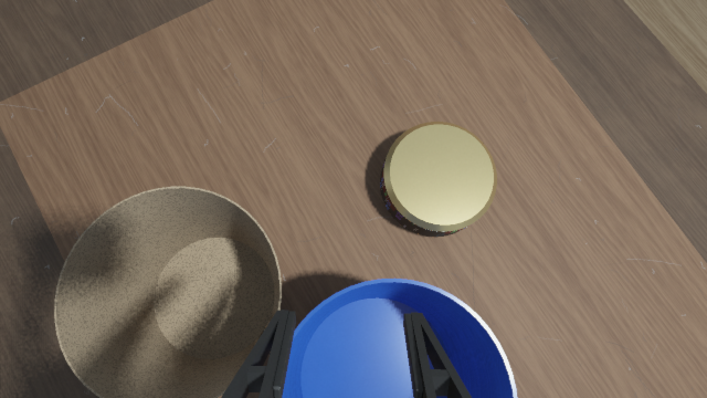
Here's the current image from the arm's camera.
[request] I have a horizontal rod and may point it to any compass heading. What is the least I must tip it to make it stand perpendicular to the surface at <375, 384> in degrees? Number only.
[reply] 90
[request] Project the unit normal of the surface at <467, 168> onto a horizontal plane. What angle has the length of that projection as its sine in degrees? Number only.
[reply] 0
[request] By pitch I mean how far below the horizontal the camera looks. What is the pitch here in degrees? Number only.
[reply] 76
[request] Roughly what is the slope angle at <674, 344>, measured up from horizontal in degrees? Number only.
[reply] 0
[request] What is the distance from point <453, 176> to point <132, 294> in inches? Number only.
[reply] 9.4
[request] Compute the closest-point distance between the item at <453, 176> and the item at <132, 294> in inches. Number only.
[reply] 3.7
